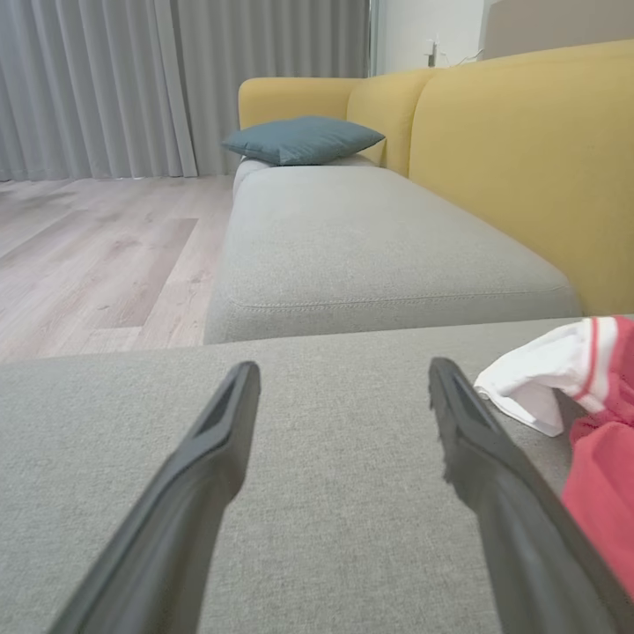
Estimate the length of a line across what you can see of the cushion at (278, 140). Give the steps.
Physical size ≈ 61.9 cm
Edges: (224, 140), (378, 140)
Size in the image = 378 − 224 = 154 px
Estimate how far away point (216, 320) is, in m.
0.598
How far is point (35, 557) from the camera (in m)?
0.208
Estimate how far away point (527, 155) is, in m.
0.826
